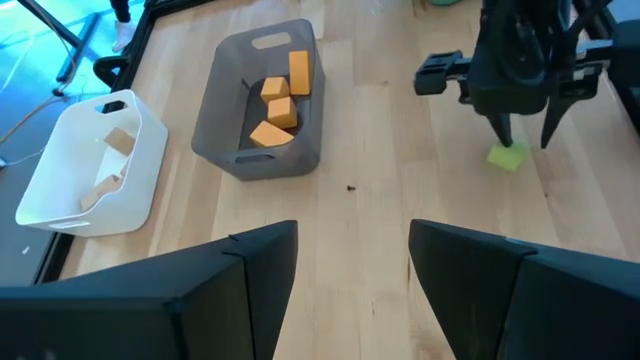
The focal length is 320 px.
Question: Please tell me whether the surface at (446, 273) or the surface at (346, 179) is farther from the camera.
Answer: The surface at (346, 179)

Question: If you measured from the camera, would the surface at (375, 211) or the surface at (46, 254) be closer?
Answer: The surface at (375, 211)

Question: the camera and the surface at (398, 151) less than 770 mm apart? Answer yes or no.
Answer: Yes

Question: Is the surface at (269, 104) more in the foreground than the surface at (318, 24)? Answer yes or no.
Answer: Yes

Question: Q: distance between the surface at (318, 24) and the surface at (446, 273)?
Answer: 543 mm

